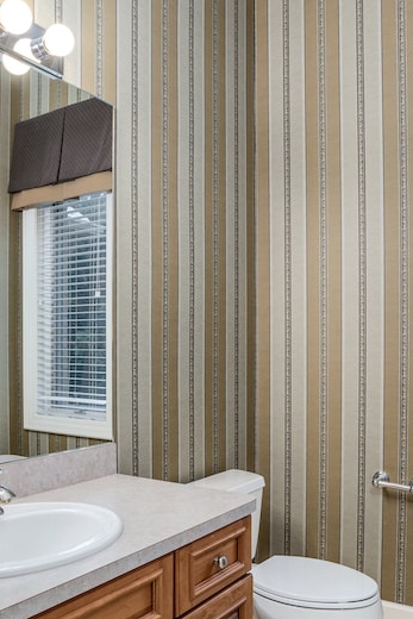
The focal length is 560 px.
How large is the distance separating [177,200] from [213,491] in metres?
1.17

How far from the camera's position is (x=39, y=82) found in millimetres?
1670

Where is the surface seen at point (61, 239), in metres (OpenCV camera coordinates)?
(-0.43, -0.20, 1.68)

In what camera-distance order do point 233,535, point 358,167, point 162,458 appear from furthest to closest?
point 358,167 → point 162,458 → point 233,535

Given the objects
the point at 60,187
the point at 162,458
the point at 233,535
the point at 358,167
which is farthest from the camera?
the point at 358,167

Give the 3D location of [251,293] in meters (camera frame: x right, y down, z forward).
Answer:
(0.22, -0.07, 2.71)

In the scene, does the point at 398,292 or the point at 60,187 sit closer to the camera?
the point at 60,187

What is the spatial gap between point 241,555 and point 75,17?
1.68m

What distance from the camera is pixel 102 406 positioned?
179cm

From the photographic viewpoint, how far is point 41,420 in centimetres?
156

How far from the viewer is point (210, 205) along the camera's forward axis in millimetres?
2447

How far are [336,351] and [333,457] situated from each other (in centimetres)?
46

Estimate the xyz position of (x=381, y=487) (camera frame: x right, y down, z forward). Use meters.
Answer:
(0.73, 0.75, 2.30)

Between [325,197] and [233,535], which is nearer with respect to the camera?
[233,535]

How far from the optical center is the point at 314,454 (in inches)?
97.2

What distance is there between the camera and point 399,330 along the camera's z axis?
2328mm

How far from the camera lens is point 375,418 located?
2.35 meters

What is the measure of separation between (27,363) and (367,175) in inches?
64.6

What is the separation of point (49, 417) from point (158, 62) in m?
1.39

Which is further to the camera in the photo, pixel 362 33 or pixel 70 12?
pixel 362 33

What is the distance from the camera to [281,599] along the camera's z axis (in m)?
1.78

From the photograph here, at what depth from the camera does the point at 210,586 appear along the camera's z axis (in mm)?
1316

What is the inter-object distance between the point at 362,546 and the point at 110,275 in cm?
156
